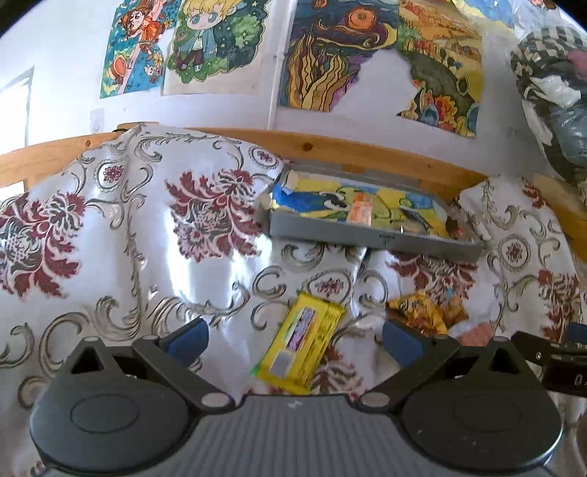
[INFO] the point at (147, 274) range from camera (cm): 24.2
[INFO] the point at (288, 222) range from camera (cm): 37.5
[INFO] the point at (129, 110) range from camera (cm): 58.2
[INFO] the point at (225, 237) range from camera (cm): 34.8
[INFO] the point at (478, 191) range from camera (cm): 47.6
[INFO] the point at (471, 456) range from camera (cm): 3.3
[INFO] the point at (334, 310) z-depth (cm): 28.8
[INFO] distance from the point at (129, 110) to the point at (225, 237) (cm): 58.8
